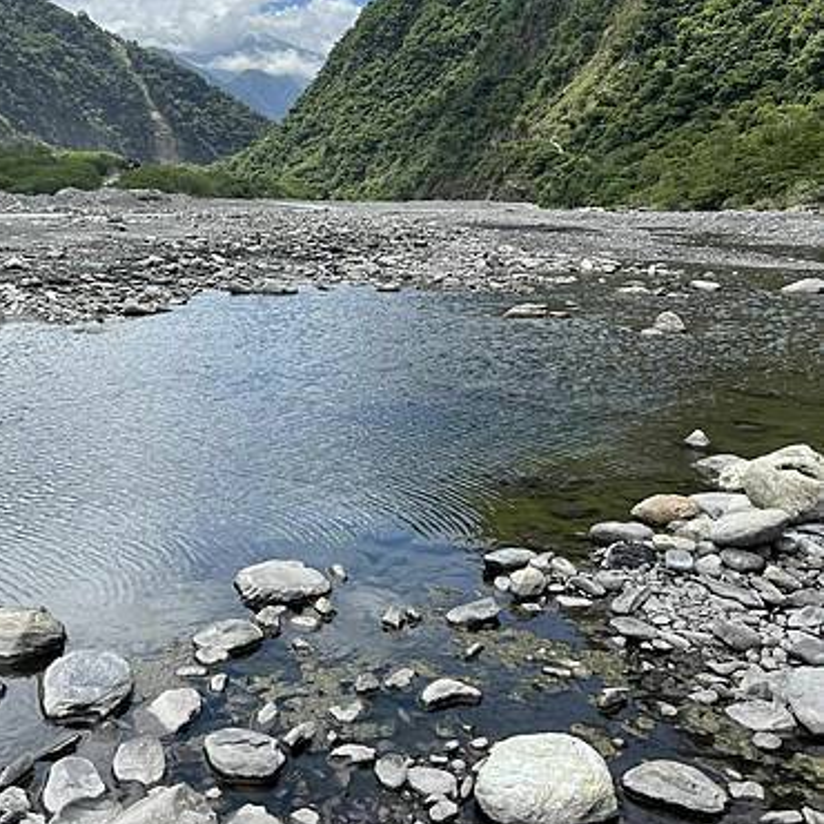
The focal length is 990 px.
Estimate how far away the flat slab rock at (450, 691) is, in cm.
597.7
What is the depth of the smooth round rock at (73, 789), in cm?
507.0
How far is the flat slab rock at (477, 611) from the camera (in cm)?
706.6
